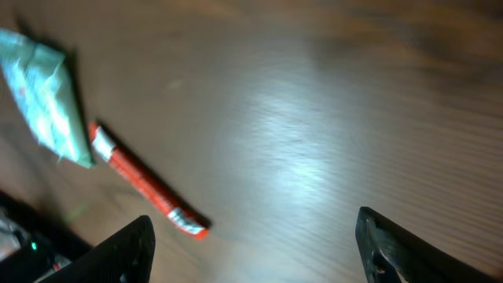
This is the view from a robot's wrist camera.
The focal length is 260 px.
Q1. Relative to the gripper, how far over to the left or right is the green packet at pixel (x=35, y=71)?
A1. Laterally, the green packet at pixel (x=35, y=71) lies away from the gripper tips by 18.6 cm left.

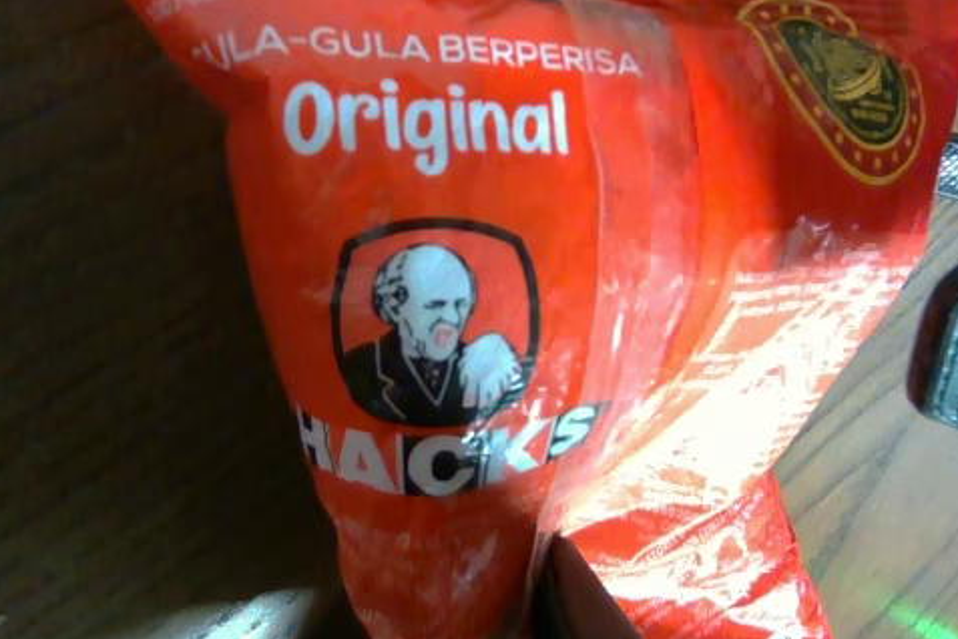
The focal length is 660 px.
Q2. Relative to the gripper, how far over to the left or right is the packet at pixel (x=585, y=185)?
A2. Laterally, the packet at pixel (x=585, y=185) lies away from the gripper tips by 1.4 cm right.

